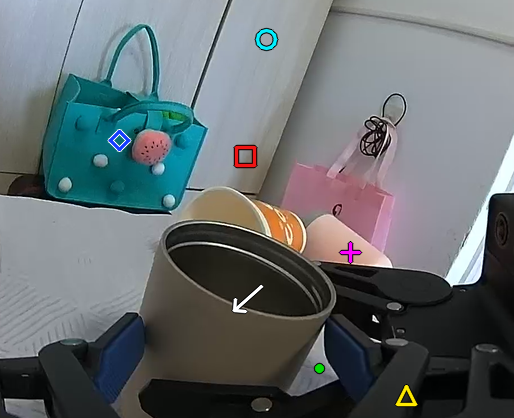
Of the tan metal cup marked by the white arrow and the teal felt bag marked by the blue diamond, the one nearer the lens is the tan metal cup.
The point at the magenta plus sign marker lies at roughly 0.42 meters from the camera.
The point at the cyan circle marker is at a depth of 1.05 meters.
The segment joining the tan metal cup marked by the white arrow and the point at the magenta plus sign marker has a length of 0.31 meters.
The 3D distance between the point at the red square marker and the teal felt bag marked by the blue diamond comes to 0.53 meters.
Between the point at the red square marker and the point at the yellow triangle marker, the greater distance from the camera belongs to the point at the red square marker.
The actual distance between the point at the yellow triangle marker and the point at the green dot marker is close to 0.22 meters.
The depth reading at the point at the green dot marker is 0.28 meters.
